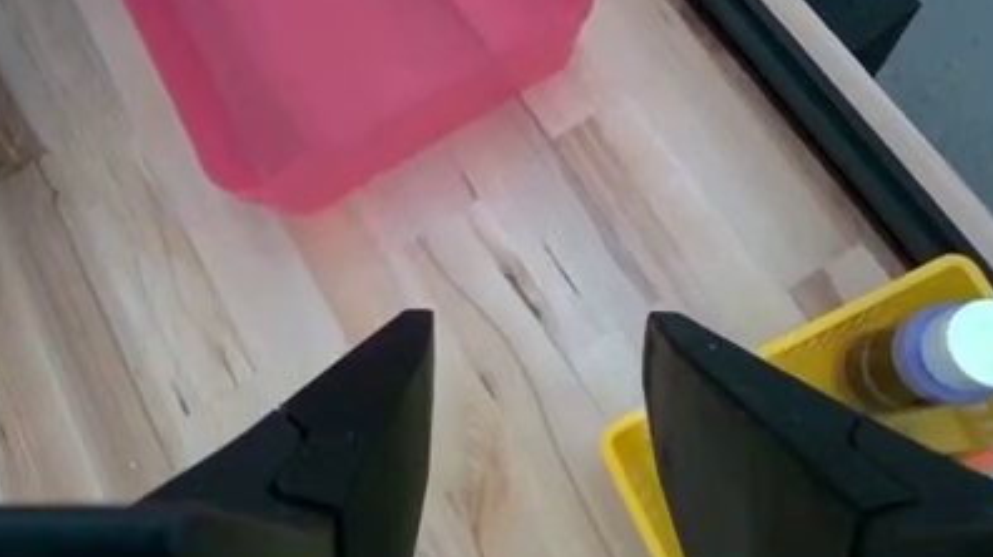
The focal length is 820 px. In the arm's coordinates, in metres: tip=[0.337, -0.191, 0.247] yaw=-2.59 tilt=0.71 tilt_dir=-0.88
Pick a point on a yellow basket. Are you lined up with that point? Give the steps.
Yellow basket: at (813, 357)
Where the gripper would land if lowered vertically: (564, 450)
Gap right in the image ≈ 0.100 m
Gap up in the image ≈ 0.033 m
Image right, in the arm's axes = (cos(yaw), sin(yaw)) = (cos(-2.59), sin(-2.59)) = (-0.852, -0.524)
Image up, in the arm's axes = (-sin(yaw), cos(yaw)) = (0.524, -0.852)
Move = gap right × image right + gap up × image up = 0.100 × (-0.852, -0.524) + 0.033 × (0.524, -0.852) = (-0.068, -0.081) m
New position = tip + move = (0.337, -0.191) + (-0.068, -0.081) = (0.269, -0.272) m
Distance to move = √((-0.068)² + (-0.081)²) = 0.106 m
Lined up (within 0.02 m)? 0.106 ≥ 0.02, so no
